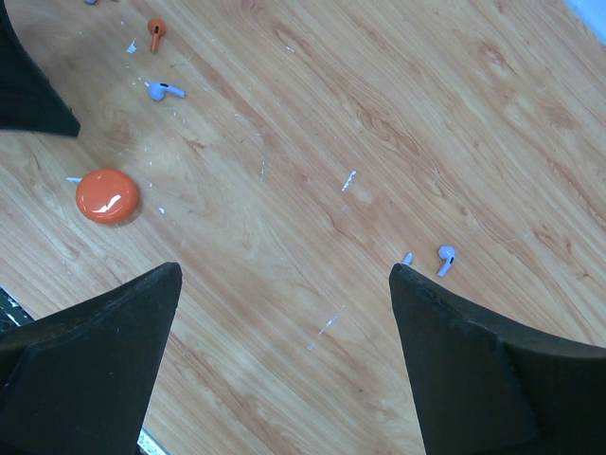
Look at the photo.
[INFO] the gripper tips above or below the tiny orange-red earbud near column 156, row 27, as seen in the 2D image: below
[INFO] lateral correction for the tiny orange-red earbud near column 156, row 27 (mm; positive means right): -136
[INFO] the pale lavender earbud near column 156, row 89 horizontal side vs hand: left
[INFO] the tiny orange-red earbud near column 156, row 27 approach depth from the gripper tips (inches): 11.9
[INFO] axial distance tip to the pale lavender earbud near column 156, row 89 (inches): 9.5
